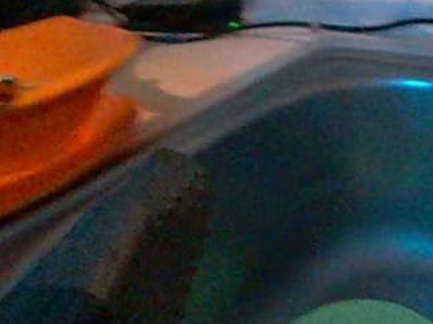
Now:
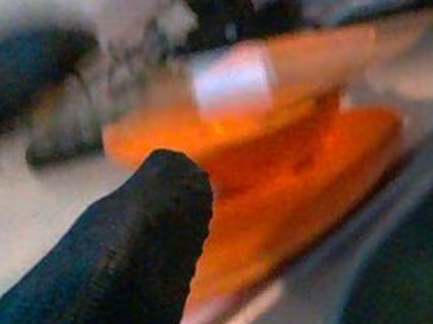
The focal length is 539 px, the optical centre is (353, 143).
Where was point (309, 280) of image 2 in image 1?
[0, 253]
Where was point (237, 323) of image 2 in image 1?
out of view
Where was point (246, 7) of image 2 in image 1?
out of view
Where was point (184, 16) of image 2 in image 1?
out of view
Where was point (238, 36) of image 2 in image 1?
out of view
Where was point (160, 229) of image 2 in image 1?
on the gripper
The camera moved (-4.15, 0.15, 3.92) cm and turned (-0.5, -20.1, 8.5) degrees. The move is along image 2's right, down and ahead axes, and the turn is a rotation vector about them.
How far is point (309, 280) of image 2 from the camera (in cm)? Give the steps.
In image 1: (0, 253)
Lens distortion: small
Without the rotation = (0, 253) rotated by (0.5, 20.1, -8.5) degrees = (243, 264)
Parallax in x = 243 − 309 = -66 px
Pixels from centre = 243 − 353 = -110 px
Depth = (focal length × move right − pixels from centre × move ahead) ÷ parallax = (539 × (-4.15) − (-110) × 3.92) ÷ (-66) = (-2236.85 − (-431.2)) ÷ (-66) = -1805.65 ÷ (-66) = 27.4 cm
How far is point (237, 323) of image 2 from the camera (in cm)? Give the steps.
In image 1: out of view, so can't triangulate
Depth by eye ≈ 25.2 cm
